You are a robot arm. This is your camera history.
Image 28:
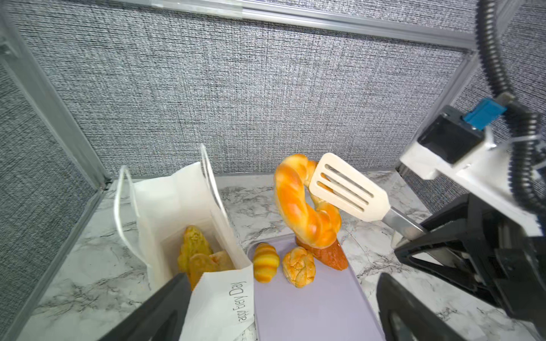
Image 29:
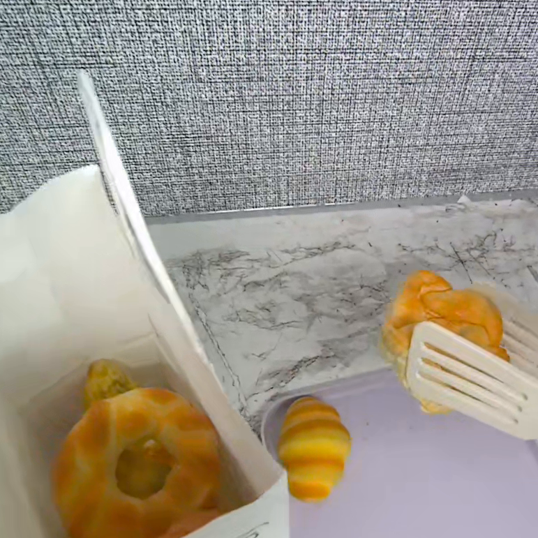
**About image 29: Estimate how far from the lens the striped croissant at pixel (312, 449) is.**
Close to 41.6 cm.

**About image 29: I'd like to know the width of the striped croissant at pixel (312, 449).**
The striped croissant at pixel (312, 449): about 6.3 cm.

